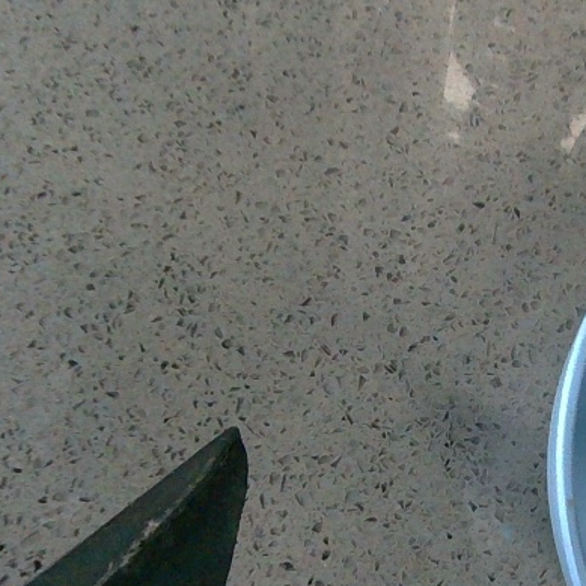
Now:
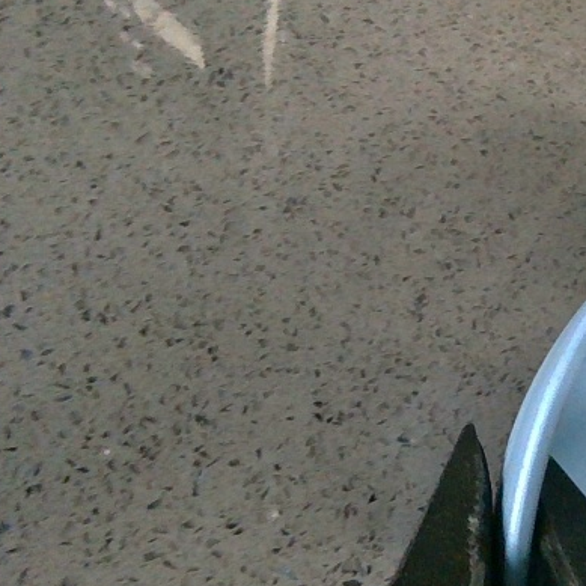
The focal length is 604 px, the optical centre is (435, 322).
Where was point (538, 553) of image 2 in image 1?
on the gripper
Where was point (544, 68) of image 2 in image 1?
out of view
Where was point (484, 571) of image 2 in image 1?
on the gripper
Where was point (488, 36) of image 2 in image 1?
out of view
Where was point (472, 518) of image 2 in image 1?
on the gripper
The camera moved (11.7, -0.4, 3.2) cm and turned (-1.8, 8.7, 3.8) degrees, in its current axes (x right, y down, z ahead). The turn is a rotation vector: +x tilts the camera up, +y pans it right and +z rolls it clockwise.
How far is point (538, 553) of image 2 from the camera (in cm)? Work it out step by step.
In image 1: it moves with the camera, so can't triangulate
Depth ~ 7.3 cm
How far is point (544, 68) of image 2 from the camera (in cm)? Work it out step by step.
In image 1: out of view, so can't triangulate
Depth ~ 20.2 cm
